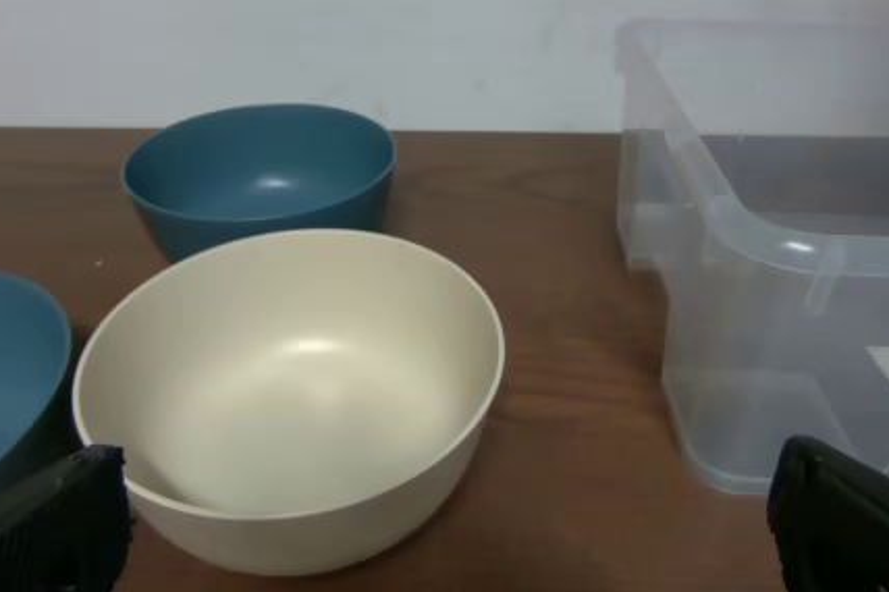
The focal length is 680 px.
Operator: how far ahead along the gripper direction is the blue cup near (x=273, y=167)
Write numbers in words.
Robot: forty centimetres
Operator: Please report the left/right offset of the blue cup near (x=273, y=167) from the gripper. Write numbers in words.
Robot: left twelve centimetres
